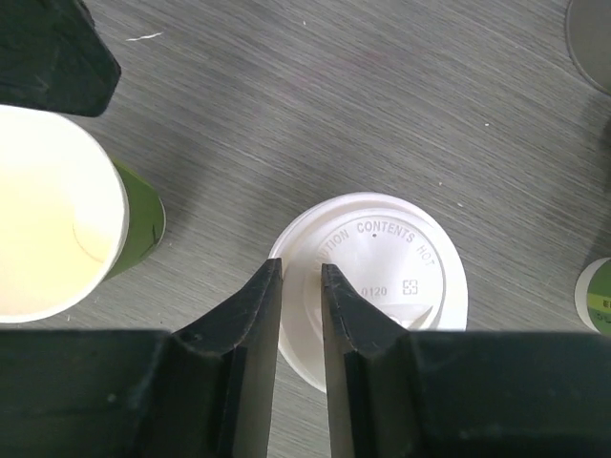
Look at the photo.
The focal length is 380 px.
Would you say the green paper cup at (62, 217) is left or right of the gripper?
Left

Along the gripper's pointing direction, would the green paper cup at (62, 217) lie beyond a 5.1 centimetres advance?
No

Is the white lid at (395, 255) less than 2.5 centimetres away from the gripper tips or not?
No

